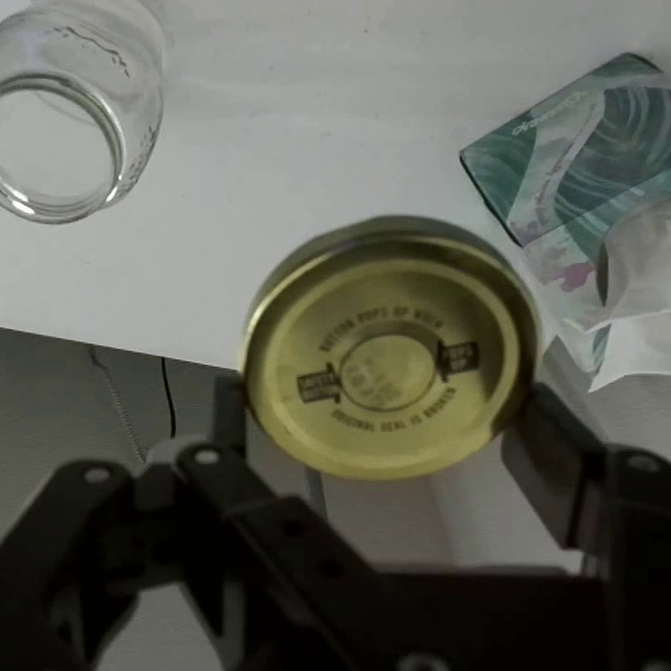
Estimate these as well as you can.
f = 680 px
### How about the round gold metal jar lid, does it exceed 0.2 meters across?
no

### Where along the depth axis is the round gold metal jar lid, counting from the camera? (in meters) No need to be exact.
0.15 meters

